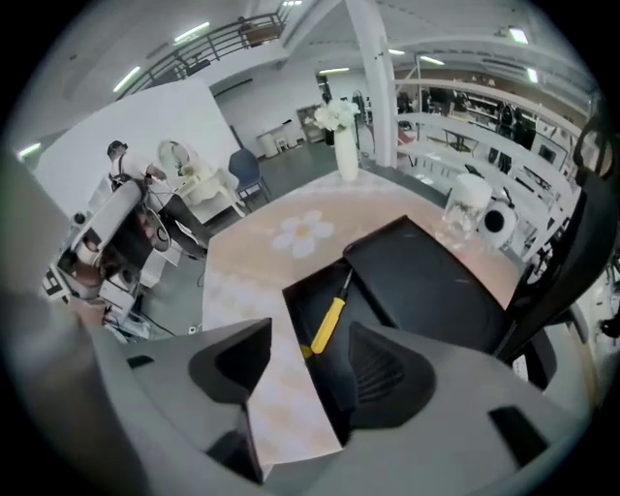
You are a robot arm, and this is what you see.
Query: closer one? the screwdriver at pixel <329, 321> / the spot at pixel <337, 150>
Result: the screwdriver at pixel <329, 321>
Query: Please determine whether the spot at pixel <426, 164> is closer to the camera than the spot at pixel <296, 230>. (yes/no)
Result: no
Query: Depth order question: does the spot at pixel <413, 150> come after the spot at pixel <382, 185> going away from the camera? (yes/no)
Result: yes
